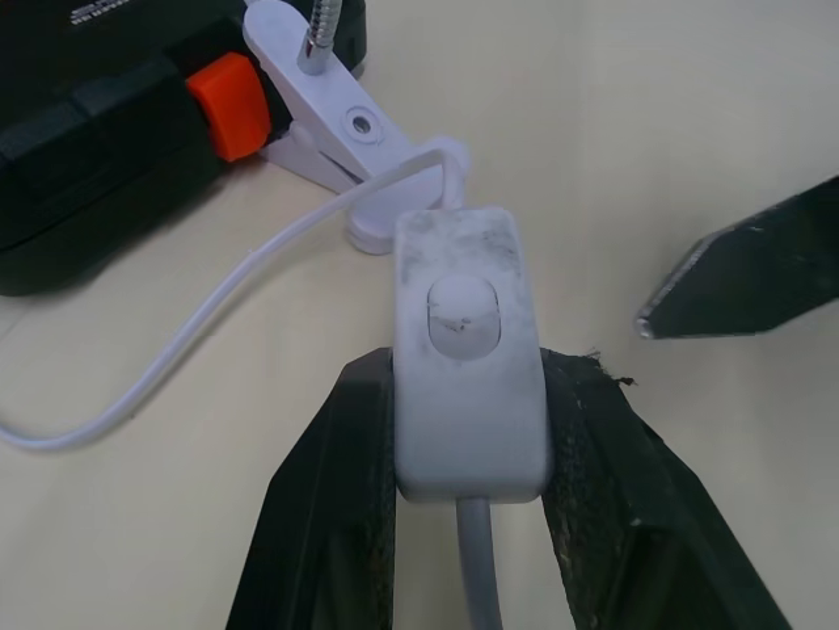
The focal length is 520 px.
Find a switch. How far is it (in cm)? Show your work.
Location: (464, 349)
Edge pixels: (428, 317), (500, 317)
Apparent size = 500 - 428 = 72 px
Actual size: about 1.1 cm
Distance = focal length * actual size / apparent size = 520 * 1.1 / 72 = 7.9 cm
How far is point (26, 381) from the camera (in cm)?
19.1
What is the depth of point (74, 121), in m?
0.179
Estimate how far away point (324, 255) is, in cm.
22.2
